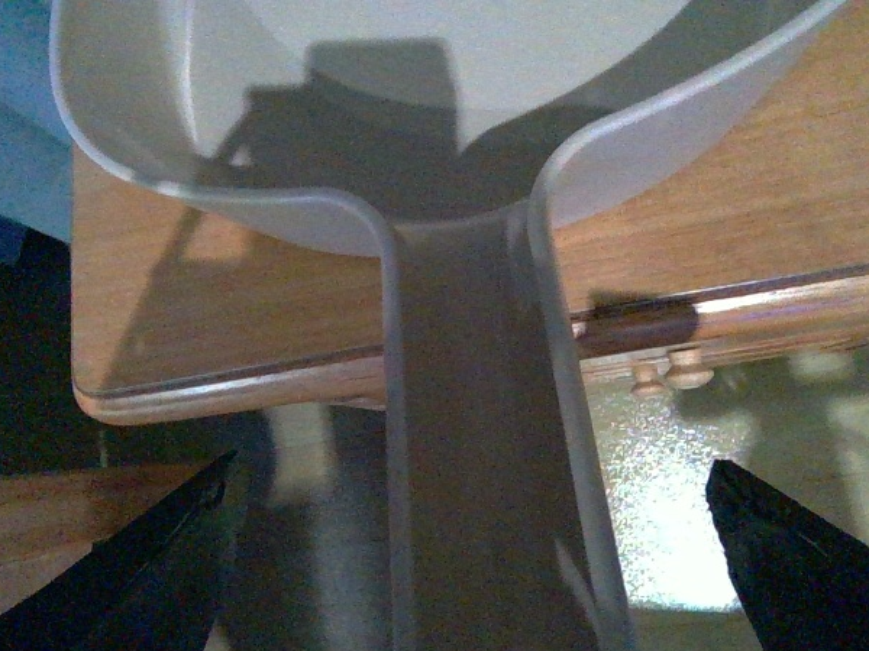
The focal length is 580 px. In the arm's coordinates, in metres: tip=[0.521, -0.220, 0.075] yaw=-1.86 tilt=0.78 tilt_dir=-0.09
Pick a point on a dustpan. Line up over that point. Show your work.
Dustpan: pixel (513, 87)
Where the gripper would land: (495, 484)
Offset right in the image ~ 0.008 m
Offset up in the image ~ 0.118 m
Image right, in the arm's axes = (cos(yaw), sin(yaw)) = (cos(-1.86), sin(-1.86)) = (-0.285, -0.958)
Image up, in the arm's axes = (-sin(yaw), cos(yaw)) = (0.958, -0.285)
Move = offset right * image right + offset up * image up = 0.008 * (-0.285, -0.958) + 0.118 * (0.958, -0.285) = (0.111, -0.041) m
New position = tip + move = (0.521, -0.220) + (0.111, -0.041) = (0.632, -0.261) m
Length of the move = sqrt(0.111**2 + (-0.041)**2) = 0.118 m
Lined up before moving (within 0.02 m)? 0.118 >= 0.02, so no
